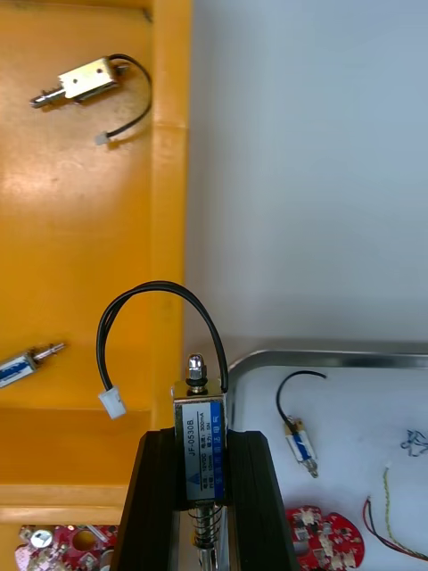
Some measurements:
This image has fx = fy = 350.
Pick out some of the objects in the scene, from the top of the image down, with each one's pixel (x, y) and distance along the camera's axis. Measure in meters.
- yellow plastic bin: [82, 224]; 0.233 m
- red circuit board: [331, 542]; 0.285 m
- red circuit board: [54, 548]; 0.283 m

